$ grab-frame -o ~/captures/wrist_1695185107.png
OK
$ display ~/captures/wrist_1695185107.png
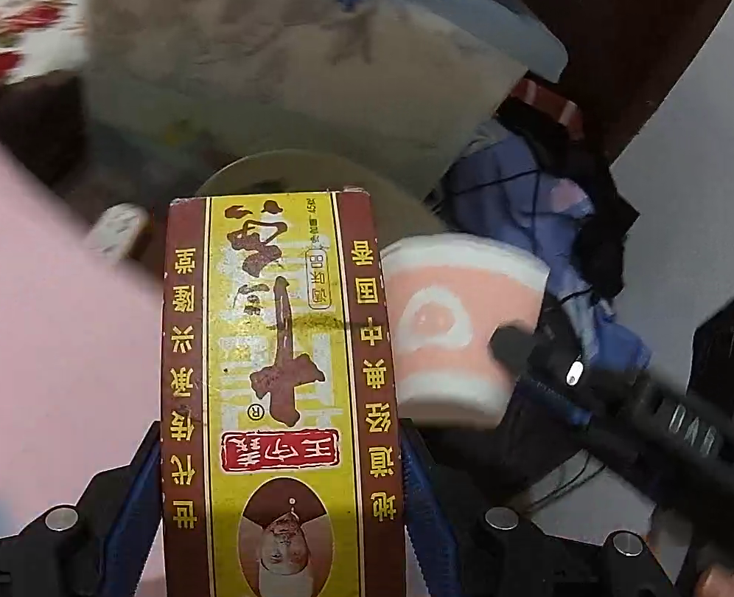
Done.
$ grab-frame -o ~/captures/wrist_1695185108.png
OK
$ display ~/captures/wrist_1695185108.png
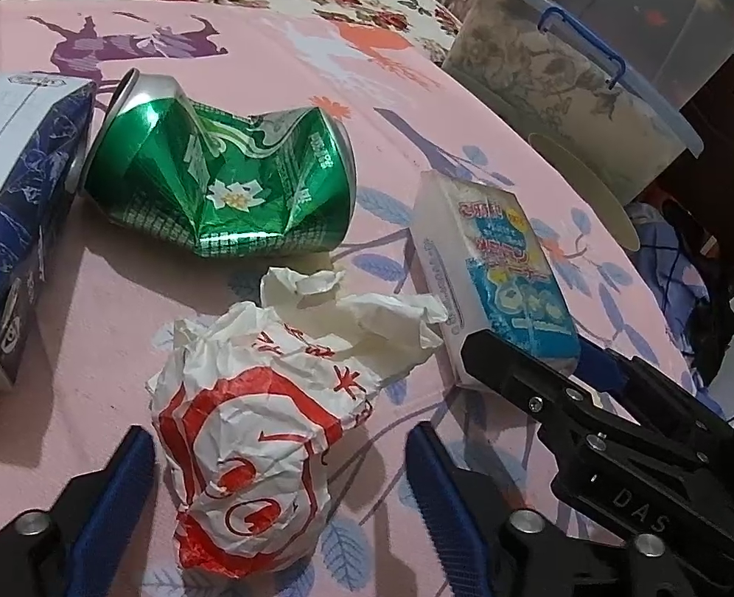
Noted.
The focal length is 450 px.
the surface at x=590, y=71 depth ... 23.0 in
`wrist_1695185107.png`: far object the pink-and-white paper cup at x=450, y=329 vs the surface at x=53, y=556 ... the pink-and-white paper cup at x=450, y=329
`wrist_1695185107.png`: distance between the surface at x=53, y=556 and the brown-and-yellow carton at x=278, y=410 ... 2.3 in
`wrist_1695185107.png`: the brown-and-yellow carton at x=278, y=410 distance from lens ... 4.0 in
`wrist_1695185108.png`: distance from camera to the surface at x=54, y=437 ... 4.1 in
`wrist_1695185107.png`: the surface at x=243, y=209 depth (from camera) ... 4.7 in
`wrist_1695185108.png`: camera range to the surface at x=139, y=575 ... 3.8 in
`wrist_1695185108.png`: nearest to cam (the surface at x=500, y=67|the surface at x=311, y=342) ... the surface at x=311, y=342
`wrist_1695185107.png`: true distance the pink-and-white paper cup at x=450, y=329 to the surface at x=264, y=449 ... 4.3 in
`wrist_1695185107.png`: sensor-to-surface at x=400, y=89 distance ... 13.6 in
